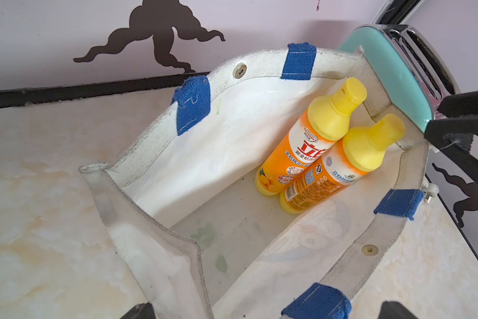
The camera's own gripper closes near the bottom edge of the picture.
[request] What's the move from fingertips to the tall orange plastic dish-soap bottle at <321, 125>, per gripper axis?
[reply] Right: 0.066 meters / up: 0.013 meters / forward: 0.213 meters.
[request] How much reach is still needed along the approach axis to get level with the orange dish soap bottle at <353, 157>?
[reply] 0.203 meters.
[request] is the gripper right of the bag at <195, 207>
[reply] Yes.
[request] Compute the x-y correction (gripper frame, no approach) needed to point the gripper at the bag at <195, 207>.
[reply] Left: 0.106 meters / down: 0.117 meters.
